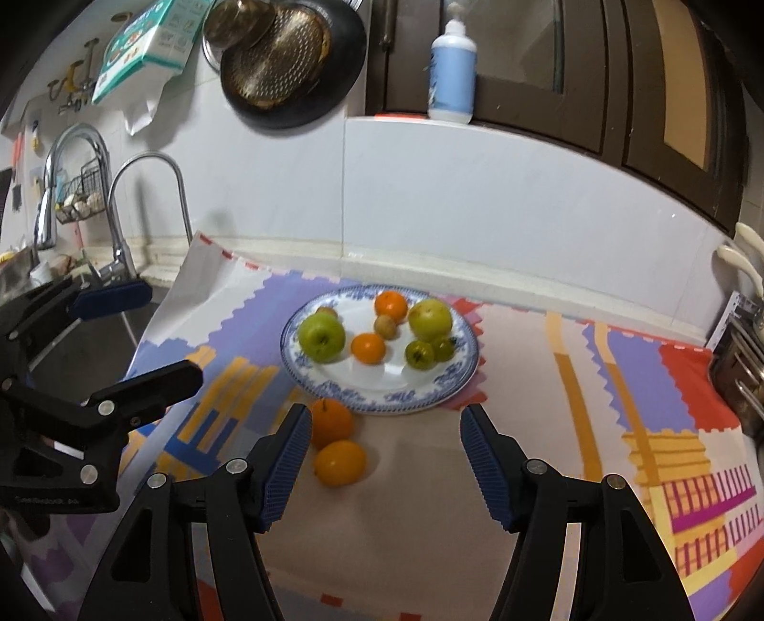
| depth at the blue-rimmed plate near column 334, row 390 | 10.1 in. |
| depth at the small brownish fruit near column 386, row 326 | 12.7 in. |
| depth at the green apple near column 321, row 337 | 10.9 in. |
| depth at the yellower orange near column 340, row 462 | 7.2 in. |
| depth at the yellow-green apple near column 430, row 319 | 12.2 in. |
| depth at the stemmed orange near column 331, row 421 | 8.1 in. |
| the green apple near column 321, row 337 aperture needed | 2.0 in. |
